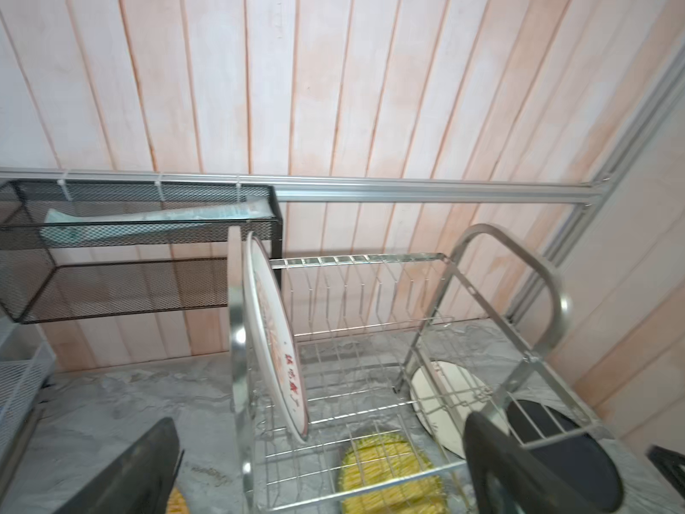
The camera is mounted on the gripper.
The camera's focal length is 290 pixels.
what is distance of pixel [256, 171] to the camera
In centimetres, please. about 46.9 centimetres
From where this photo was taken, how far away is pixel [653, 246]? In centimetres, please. about 64.8 centimetres
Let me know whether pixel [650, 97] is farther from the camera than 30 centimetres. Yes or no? yes
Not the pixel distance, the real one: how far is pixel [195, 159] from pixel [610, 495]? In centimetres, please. about 89.5 centimetres
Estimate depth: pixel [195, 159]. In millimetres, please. about 428 millimetres
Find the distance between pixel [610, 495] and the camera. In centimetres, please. about 54.6 centimetres
